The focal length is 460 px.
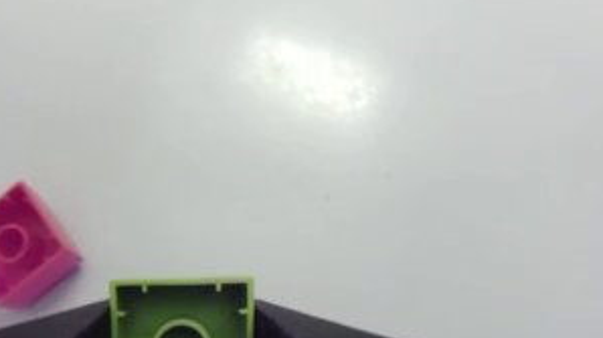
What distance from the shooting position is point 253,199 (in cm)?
16.8

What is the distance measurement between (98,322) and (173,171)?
94mm

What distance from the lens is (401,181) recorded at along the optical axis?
0.595 feet

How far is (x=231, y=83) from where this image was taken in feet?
0.605

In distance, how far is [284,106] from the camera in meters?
0.184

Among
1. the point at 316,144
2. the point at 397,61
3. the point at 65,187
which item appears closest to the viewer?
the point at 65,187

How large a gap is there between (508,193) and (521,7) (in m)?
0.119

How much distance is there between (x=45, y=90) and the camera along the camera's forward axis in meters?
0.170

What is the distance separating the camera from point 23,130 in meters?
0.162

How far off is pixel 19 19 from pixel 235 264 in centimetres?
15.5

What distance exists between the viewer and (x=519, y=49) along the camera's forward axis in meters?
0.222

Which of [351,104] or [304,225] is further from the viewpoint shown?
[351,104]

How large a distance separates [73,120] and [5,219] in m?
0.052

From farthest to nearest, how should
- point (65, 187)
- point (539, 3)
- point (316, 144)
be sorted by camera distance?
point (539, 3) > point (316, 144) > point (65, 187)

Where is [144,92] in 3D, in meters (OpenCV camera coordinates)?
(-0.063, -0.032, 0.177)

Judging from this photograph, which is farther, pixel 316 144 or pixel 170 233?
pixel 316 144

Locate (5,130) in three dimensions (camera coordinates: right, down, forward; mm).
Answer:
(-121, -17, 160)

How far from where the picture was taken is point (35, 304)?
0.139m

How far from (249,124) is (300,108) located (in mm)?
22

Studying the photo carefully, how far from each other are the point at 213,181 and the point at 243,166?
0.013 m

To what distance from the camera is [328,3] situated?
0.209 meters

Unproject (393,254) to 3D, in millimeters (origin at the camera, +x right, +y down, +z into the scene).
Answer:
(36, 31, 170)
